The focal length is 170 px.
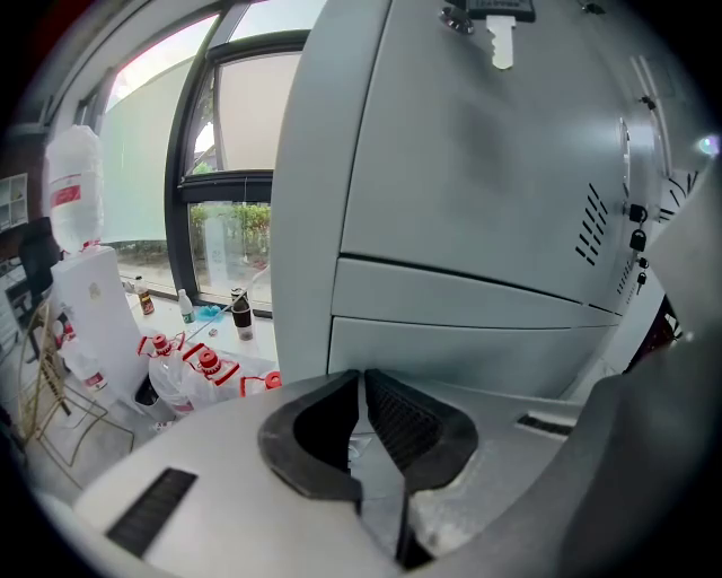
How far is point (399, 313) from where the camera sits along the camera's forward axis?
99 mm

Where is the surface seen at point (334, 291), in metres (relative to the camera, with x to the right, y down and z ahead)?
(-0.013, 0.003, 0.078)

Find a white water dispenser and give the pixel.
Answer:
[90,304]

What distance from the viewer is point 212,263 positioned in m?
0.87

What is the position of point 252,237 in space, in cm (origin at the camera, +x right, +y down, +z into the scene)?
(-61.6, -27.1, 84.0)

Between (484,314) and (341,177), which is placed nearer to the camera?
(341,177)

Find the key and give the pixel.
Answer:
(496,34)

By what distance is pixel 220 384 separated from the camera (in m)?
0.42

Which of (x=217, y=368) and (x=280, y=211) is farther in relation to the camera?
(x=217, y=368)

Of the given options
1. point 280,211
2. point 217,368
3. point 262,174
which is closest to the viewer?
point 280,211

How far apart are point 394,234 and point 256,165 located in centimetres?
108.0

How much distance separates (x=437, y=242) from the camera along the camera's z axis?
70 mm

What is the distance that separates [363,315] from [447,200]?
0.07 meters

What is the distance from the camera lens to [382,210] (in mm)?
70

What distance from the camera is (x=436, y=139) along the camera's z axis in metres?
0.06

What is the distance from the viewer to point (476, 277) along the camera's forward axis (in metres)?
0.10

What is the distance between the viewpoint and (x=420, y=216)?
0.07 m

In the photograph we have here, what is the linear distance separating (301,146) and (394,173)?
45 mm

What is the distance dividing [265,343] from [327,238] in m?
0.82

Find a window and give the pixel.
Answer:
(232, 215)
